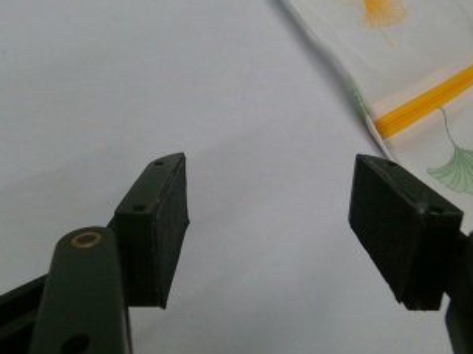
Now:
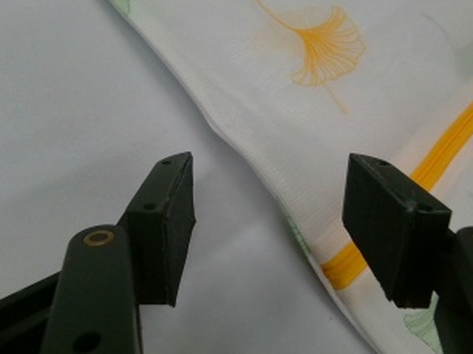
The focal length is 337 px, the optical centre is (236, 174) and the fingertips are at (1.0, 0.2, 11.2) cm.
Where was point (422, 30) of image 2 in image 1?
[448, 9]
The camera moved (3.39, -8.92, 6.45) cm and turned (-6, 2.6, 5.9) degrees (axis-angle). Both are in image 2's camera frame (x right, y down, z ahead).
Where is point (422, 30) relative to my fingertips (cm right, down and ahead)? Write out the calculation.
Match in image 1: (448, 9)
Lens distortion: small
Without the rotation = (448, 9) rotated by (6, -2.6, -5.9) degrees = (419, -53)
Disparity in y = -53 - 30 = -83 px
Pixels from centre = -53 - 174 = -227 px
Depth = (focal length · move down - pixels from centre · move ahead) / disparity = (337 · (-8.92) - (-227) · 6.45) / (-83) = (-3006.04 - (-1464.15)) / (-83) = -1541.89 / (-83) = 18.6 cm
Right of the camera = (x - centre x) · depth / focal length = (422 - 236) · 18.6 / 337 = 10.3 cm
Down from the camera = (y - centre y) · depth / focal length = (30 - 174) · 18.6 / 337 = -7.9 cm
From the fingertips = (right, down, depth) - fingertips = (10.3, -7.9, 18.6) - (1.0, 0.2, 11.2) = (9.3, -8.1, 7.4) cm
If I closed now, would that point be between the fingertips? no
